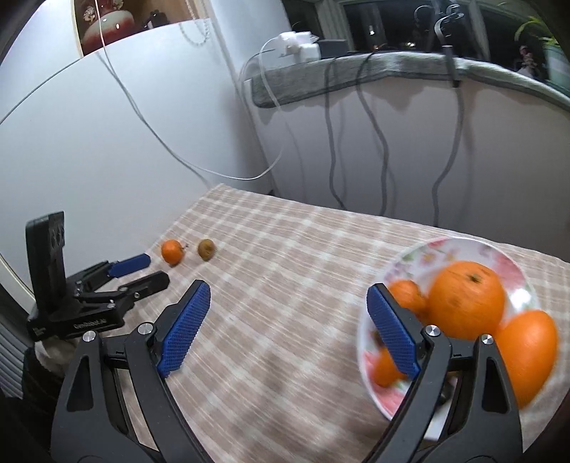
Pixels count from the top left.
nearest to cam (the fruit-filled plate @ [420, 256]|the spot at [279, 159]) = the fruit-filled plate @ [420, 256]
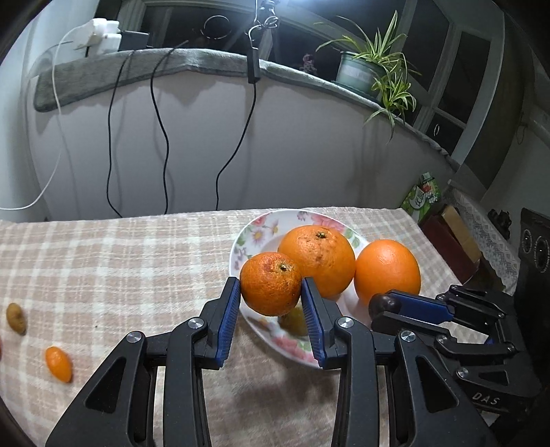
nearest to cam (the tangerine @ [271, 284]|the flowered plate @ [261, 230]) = the tangerine
